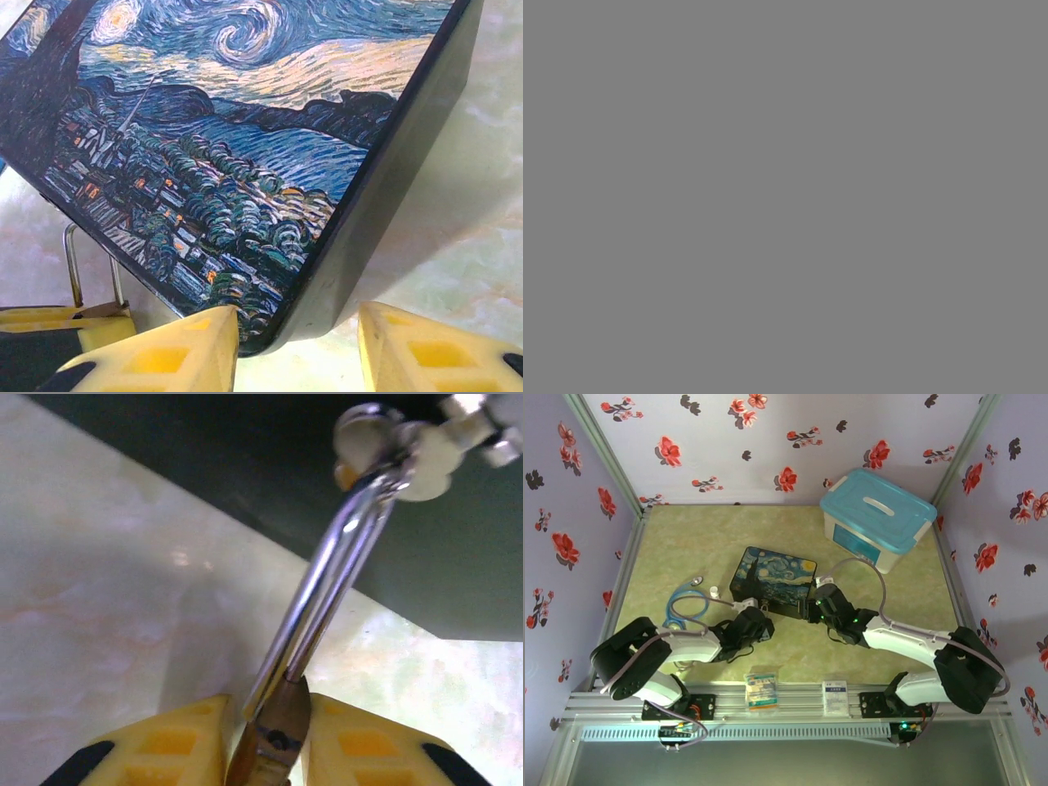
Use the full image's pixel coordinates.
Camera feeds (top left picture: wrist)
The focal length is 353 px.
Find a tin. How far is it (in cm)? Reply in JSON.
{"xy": [252, 102], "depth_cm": 13.1}
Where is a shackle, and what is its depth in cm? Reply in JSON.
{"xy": [71, 259], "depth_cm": 24.6}
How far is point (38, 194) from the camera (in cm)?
28.1
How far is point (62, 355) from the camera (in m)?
0.16
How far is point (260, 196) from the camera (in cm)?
11.6
